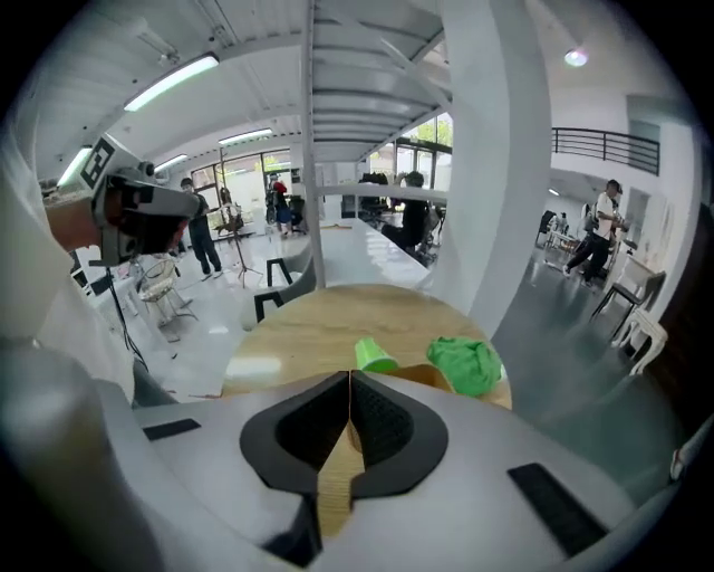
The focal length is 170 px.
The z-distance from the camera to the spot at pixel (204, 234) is 1.714 meters.
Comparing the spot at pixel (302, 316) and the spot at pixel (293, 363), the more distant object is the spot at pixel (302, 316).
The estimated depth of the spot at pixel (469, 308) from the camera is 0.488 meters.
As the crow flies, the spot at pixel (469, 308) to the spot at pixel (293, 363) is 0.528 meters.
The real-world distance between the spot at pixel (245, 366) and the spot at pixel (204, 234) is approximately 2.470 meters.
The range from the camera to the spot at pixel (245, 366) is 0.277 meters.
